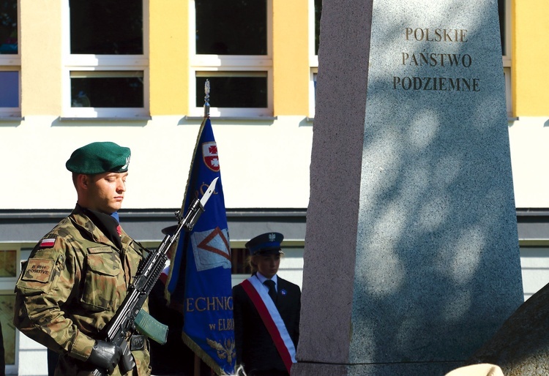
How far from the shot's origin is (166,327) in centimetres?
824

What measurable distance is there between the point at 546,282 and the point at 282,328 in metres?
6.49

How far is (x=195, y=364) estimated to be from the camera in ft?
38.1

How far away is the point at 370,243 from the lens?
24.0 ft

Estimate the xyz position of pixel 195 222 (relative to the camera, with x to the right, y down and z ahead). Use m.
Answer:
(-0.43, 0.18, 9.67)

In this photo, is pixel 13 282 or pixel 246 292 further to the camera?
pixel 13 282

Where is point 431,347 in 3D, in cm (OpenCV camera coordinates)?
(65, 66, 739)

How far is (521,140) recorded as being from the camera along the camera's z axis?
17.2 m

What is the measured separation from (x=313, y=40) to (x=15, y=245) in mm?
3417

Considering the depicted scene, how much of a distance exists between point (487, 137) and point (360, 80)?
655mm

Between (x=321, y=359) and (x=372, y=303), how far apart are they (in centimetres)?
38

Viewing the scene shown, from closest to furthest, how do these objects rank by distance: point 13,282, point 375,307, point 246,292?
point 375,307 < point 246,292 < point 13,282

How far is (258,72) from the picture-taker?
56.2 ft

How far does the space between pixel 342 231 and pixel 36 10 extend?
965cm

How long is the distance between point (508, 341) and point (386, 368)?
611mm

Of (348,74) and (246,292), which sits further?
(246,292)

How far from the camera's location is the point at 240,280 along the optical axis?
16935 millimetres

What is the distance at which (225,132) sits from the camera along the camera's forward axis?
663 inches

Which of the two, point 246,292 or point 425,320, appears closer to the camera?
point 425,320

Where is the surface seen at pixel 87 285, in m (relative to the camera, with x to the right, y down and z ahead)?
(-0.78, 0.41, 7.39)

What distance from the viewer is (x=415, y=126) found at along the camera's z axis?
7554 mm

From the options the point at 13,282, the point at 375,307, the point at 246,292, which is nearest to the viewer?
the point at 375,307

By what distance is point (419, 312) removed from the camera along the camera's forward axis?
739 centimetres
